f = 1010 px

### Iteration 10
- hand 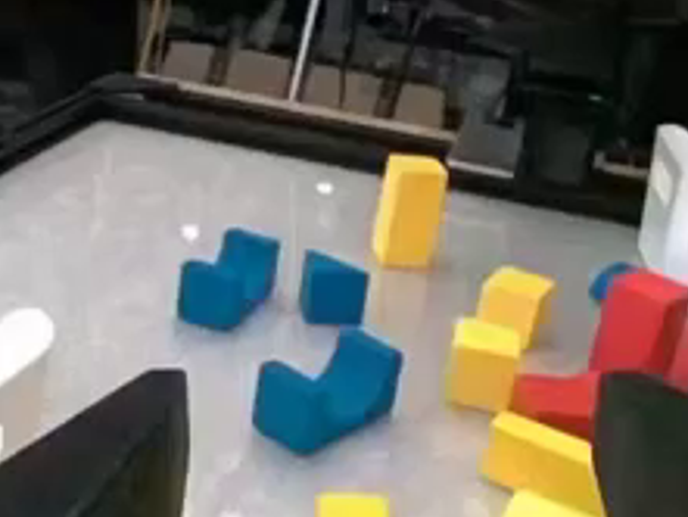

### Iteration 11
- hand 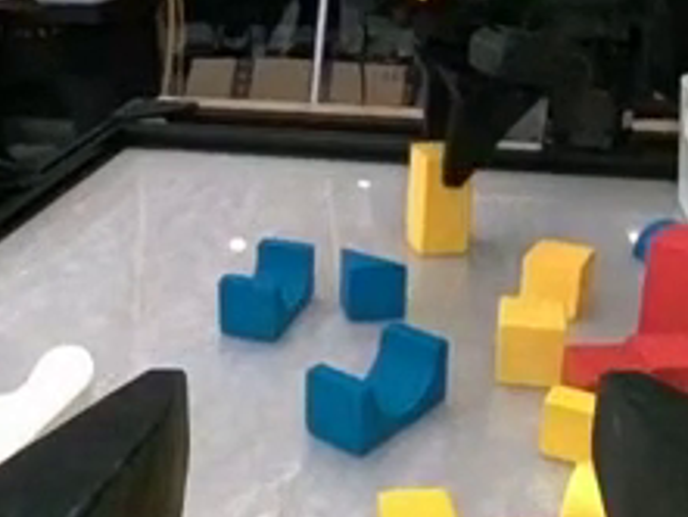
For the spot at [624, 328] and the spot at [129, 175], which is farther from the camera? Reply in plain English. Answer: The spot at [129, 175] is deeper.
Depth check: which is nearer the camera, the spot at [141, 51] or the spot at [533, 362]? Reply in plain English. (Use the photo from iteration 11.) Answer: I'd say the spot at [533, 362].
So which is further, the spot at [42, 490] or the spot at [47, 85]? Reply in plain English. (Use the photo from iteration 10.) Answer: The spot at [47, 85], I'd say.
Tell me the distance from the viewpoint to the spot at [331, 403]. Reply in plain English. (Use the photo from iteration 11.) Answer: I'd estimate 40.8 centimeters.
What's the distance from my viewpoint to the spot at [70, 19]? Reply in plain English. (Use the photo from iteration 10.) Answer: Approximately 201.4 centimeters.
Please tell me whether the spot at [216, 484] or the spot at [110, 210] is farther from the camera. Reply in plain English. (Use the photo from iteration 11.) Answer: The farther one is the spot at [110, 210].
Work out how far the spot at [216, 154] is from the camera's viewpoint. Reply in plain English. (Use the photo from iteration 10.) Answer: Close to 74.3 centimeters.
